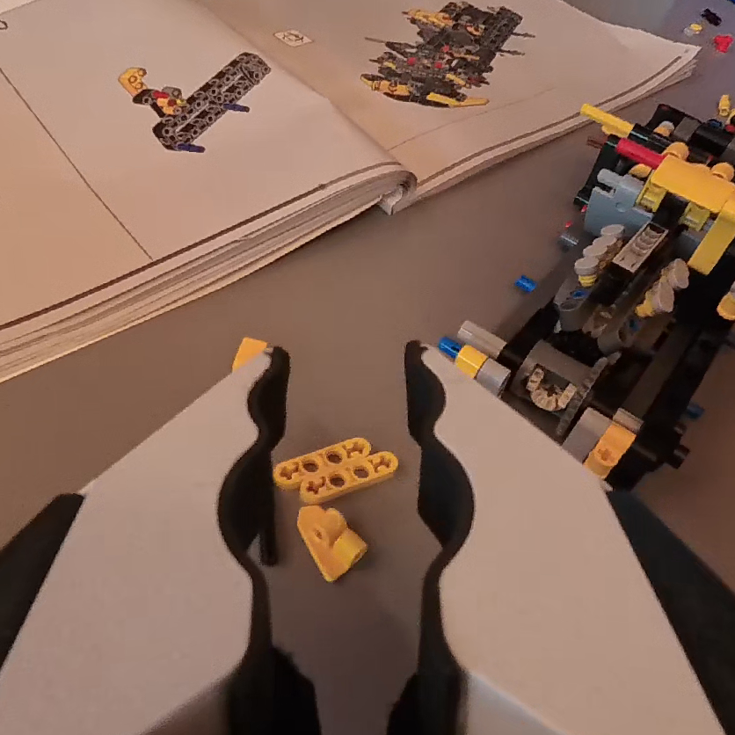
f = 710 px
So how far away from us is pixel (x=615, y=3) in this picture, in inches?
Roughly 20.3 inches from the viewpoint.
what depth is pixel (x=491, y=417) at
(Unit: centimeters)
10.9 centimeters, roughly.
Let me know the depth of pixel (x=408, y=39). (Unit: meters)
Approximately 0.414 meters.
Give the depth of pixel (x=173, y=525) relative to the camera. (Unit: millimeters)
Estimated at 87 millimeters.
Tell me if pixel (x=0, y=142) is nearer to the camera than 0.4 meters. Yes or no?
yes
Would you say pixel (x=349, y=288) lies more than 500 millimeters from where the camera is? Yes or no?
no
